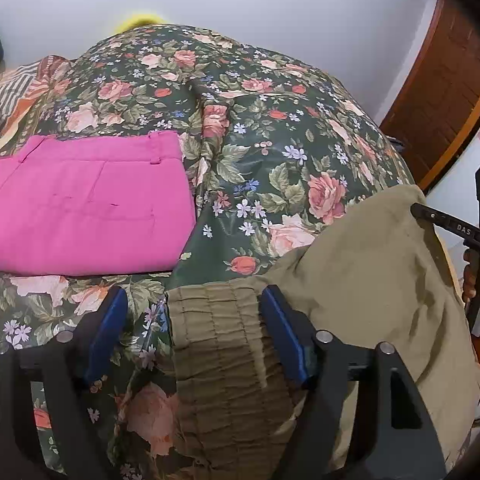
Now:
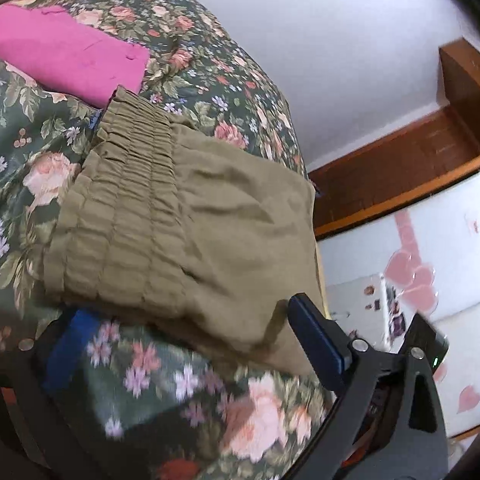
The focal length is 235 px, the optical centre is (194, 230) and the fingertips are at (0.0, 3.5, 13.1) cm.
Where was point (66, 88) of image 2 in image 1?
[102, 274]
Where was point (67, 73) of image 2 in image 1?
[90, 253]
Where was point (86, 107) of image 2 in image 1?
[144, 293]
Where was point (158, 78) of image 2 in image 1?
[206, 173]
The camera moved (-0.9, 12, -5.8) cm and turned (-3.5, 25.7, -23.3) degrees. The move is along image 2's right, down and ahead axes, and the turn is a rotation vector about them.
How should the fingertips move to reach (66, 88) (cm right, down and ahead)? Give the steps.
Same point in image 1: (102, 274)
Lens distortion: too large to triangulate
Depth by eye ≈ 17.5 cm
Right of the camera ≈ -12.7 cm
Down from the camera ≈ -14.0 cm
Offset = (right, down, depth) − fingertips = (-12.7, -14.0, 17.5) − (0.0, 3.5, 13.1) = (-12.7, -17.5, 4.4) cm
Between the fingers? no
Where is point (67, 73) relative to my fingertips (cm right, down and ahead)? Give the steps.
Same point in image 1: (90, 253)
Lens distortion: too large to triangulate
Depth by eye ≈ 17.2 cm
Right of the camera ≈ -12.8 cm
Down from the camera ≈ -15.8 cm
Offset = (right, down, depth) − fingertips = (-12.8, -15.8, 17.2) − (0.0, 3.5, 13.1) = (-12.8, -19.3, 4.1) cm
Between the fingers? no
